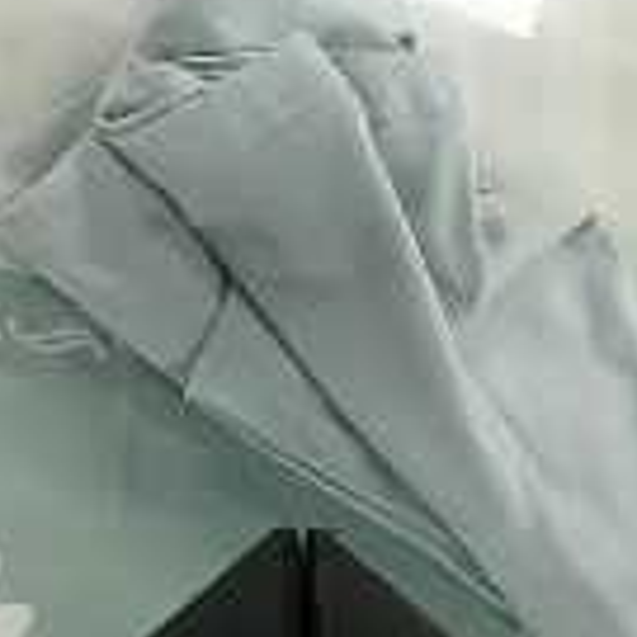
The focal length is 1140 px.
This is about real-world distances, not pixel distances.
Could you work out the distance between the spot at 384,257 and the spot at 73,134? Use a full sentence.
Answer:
Between the spot at 384,257 and the spot at 73,134, the distance is 12.8cm.
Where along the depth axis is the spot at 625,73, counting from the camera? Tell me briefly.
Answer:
The spot at 625,73 appears at a camera distance of 53.8cm.
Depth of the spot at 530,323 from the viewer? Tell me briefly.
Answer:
The camera is separated from the spot at 530,323 by 47.6cm.
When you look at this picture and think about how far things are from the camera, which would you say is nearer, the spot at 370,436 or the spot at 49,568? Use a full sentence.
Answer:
The nearer to the camera, of the spot at 370,436 and the spot at 49,568, is the spot at 49,568.
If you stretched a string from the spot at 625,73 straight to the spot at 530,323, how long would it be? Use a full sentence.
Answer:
Measured point to point, the spot at 625,73 and the spot at 530,323 are 14.3cm apart.
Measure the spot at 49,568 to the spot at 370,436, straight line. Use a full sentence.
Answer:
The straight-line distance between the spot at 49,568 and the spot at 370,436 is 13.1cm.
